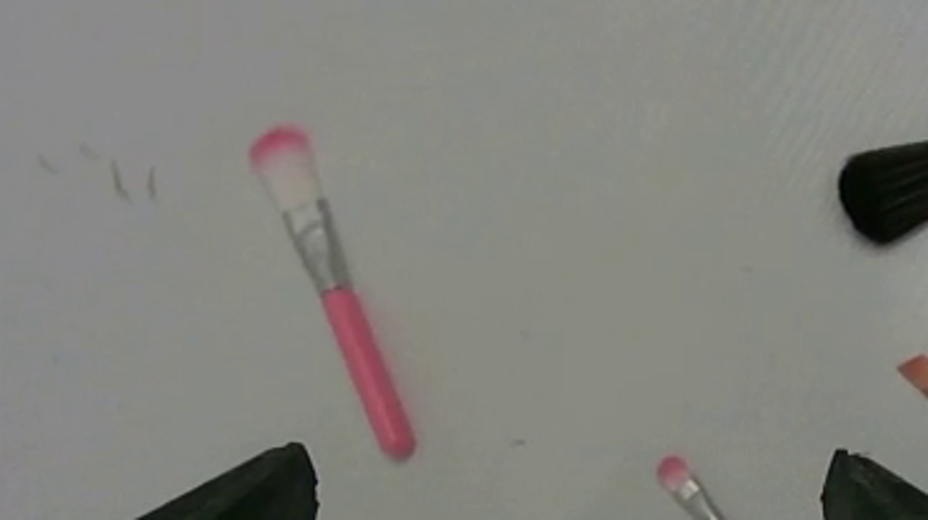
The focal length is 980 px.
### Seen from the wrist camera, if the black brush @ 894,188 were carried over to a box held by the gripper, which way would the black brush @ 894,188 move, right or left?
Left.

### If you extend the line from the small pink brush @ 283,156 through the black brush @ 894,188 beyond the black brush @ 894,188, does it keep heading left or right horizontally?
Right.

